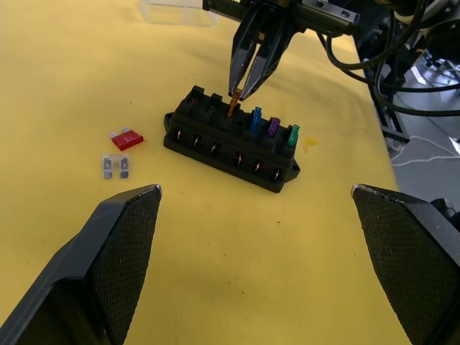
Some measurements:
est. distance the grey fuse at x=116, y=167 to the tan fuse at x=233, y=105 - 0.093 meters.
the tan fuse at x=233, y=105 depth value - 0.201 meters.
the grey fuse at x=116, y=167 depth (from camera) - 0.195 meters.
width of the red fuse at x=126, y=139 in scene - 0.017 meters.
sensor-to-red fuse at x=126, y=139 distance - 0.205 meters.
